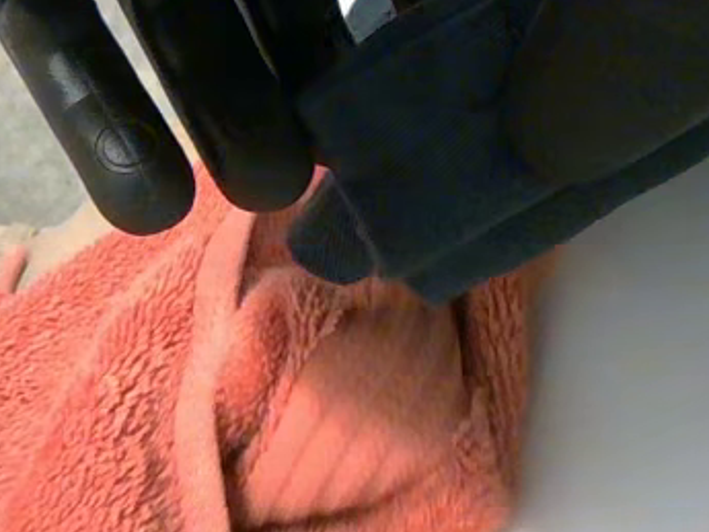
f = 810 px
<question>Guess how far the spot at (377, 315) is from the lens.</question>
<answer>Looking through the camera, the spot at (377, 315) is about 6.4 in away.</answer>
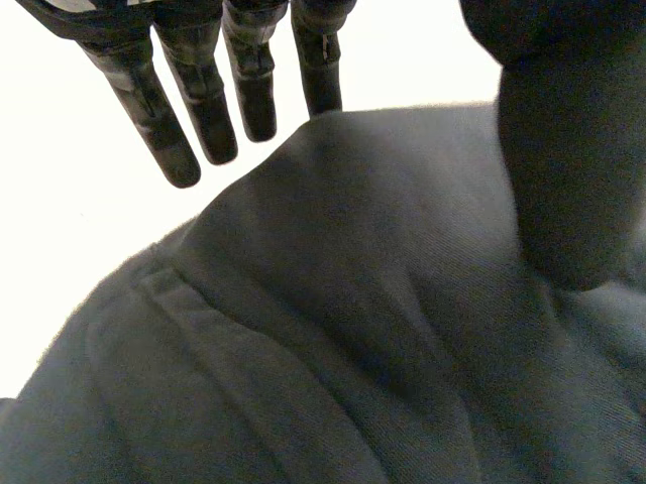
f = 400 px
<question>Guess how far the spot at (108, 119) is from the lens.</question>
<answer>Looking through the camera, the spot at (108, 119) is about 22.2 in away.</answer>
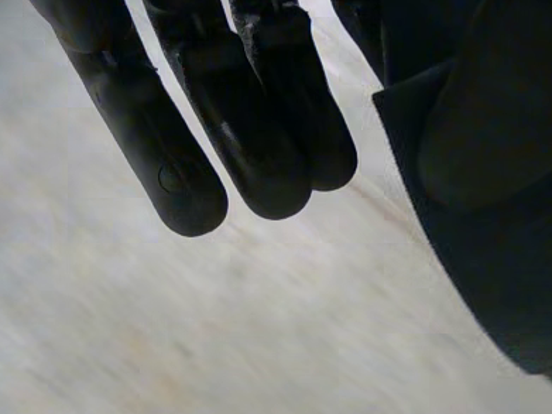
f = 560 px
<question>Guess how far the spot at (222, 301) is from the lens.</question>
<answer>Looking through the camera, the spot at (222, 301) is about 24.9 in away.</answer>
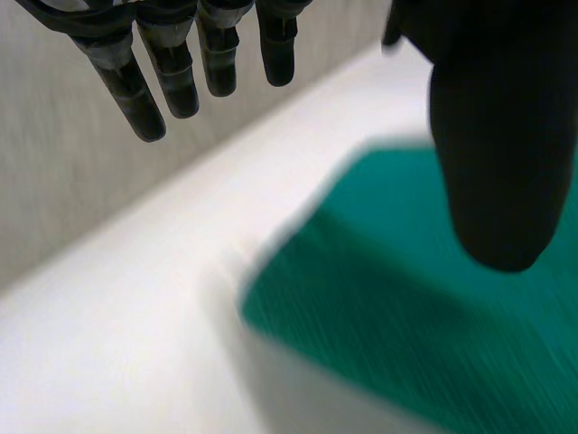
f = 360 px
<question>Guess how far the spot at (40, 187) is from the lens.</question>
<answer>Looking through the camera, the spot at (40, 187) is about 22.5 in away.</answer>
